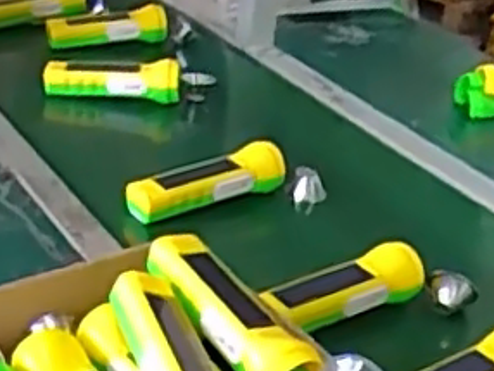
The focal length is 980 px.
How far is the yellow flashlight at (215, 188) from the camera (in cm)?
97.9
